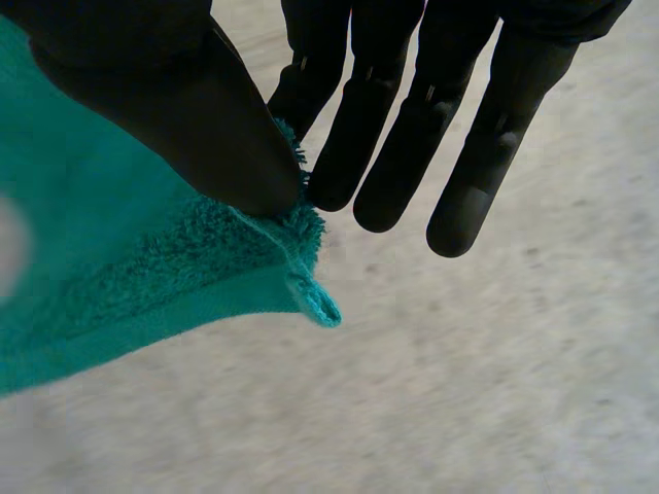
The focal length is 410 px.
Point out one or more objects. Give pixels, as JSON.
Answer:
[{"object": "towel", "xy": [103, 257]}]

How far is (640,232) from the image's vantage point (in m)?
0.60

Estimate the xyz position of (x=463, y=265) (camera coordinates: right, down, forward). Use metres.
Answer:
(0.191, 0.030, 0.563)

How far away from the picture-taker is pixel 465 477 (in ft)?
1.81

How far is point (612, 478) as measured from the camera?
0.58 meters

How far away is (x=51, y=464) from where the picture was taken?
1.520 feet

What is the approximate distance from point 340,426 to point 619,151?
1.846 feet

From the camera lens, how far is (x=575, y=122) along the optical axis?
23.02 inches

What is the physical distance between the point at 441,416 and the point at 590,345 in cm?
24.6

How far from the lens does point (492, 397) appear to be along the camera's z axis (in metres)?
0.56

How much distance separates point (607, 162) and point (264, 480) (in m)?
0.65

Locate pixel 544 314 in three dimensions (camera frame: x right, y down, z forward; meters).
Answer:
(0.312, 0.101, 0.576)

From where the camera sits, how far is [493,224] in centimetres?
57.1

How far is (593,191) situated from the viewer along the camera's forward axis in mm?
589

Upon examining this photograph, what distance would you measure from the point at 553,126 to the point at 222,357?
557mm
